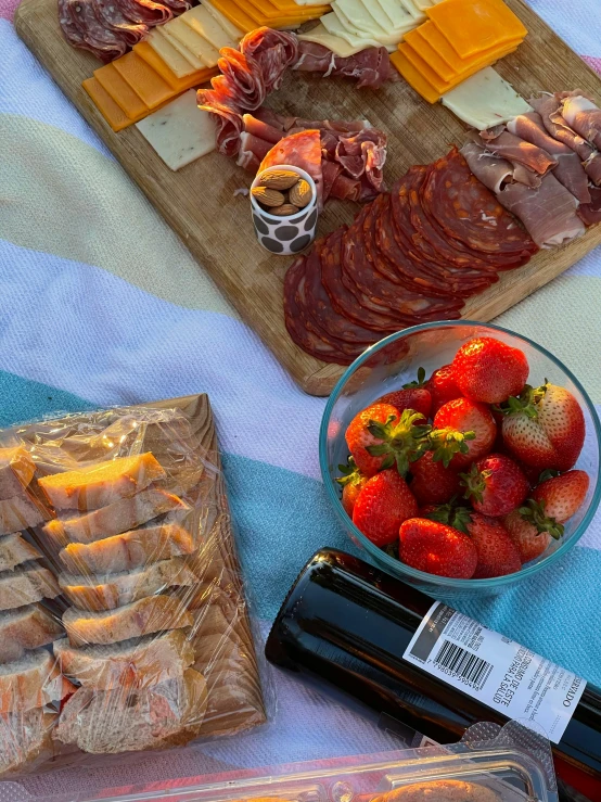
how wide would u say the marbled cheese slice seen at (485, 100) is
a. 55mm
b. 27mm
a
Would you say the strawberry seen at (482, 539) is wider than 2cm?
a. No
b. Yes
b
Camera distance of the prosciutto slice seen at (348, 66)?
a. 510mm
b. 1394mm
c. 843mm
c
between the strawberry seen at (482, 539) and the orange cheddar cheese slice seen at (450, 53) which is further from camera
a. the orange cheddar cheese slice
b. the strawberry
a
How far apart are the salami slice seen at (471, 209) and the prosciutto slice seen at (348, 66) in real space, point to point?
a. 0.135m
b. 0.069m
a
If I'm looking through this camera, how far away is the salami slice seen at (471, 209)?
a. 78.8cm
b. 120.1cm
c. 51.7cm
a
